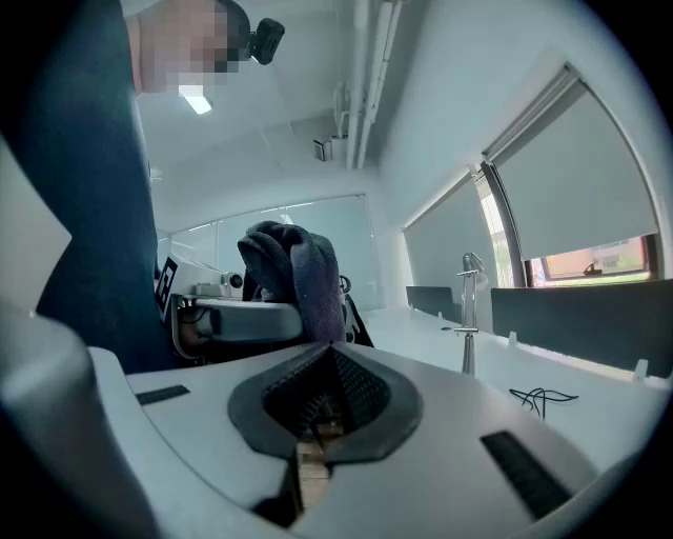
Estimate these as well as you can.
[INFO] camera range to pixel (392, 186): 1.79 metres
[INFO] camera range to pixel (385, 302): 2.06 metres
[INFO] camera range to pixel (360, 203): 2.13 metres
